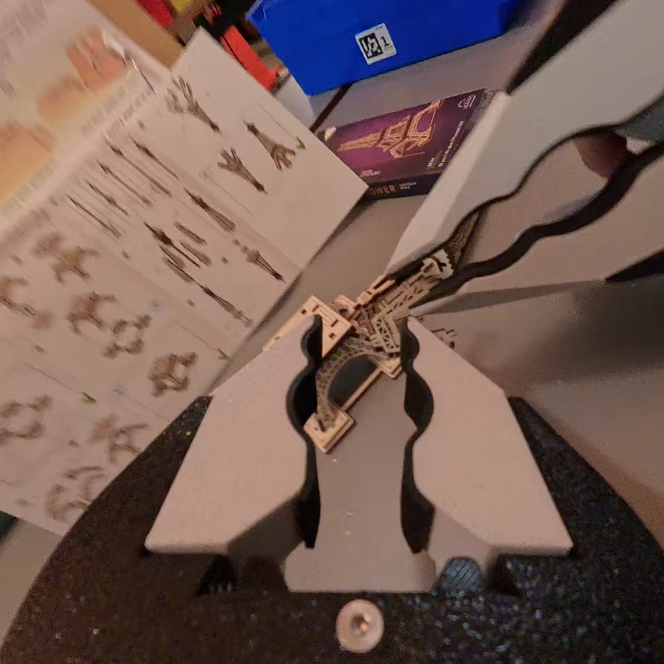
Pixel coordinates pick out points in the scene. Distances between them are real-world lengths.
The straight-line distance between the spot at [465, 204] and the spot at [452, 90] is 31 centimeters.
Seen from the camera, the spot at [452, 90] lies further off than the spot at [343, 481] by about 16 centimeters.
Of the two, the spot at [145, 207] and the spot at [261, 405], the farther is the spot at [145, 207].
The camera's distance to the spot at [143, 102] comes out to 33 centimeters.
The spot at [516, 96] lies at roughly 11 centimeters from the camera.
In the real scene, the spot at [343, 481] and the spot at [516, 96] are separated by 18 centimeters, point to point.
